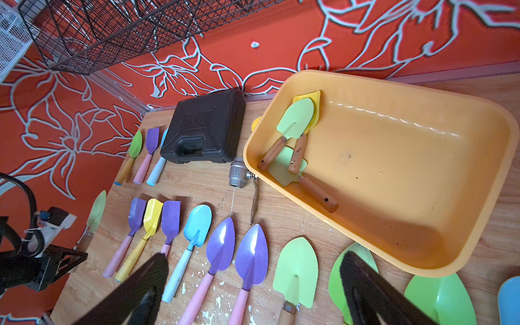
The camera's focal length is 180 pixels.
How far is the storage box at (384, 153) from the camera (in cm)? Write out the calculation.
True span: about 25.2 cm
Opposite edges: (339, 231), (423, 87)
Span in the image = sqrt((423 - 339)^2 + (231 - 87)^2) = 167 px
Distance = focal length * true span / span in the image = 180 * 25.2 / 167 = 27.2 cm
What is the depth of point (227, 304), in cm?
35.8
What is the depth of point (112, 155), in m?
0.730
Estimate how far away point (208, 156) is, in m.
0.461
